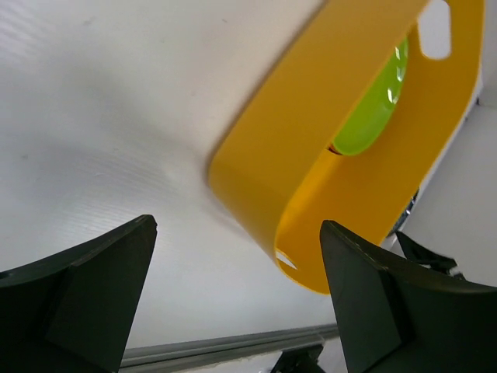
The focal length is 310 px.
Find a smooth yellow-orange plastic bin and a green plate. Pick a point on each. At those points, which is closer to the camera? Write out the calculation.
Smooth yellow-orange plastic bin: at (275, 175), depth ~ 22.4 cm
Green plate: at (366, 123), depth ~ 35.3 cm
Compare the depths: 22.4 < 35.3
Closer: smooth yellow-orange plastic bin
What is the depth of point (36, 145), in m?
0.200
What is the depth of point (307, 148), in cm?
21.7
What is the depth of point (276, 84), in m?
0.276
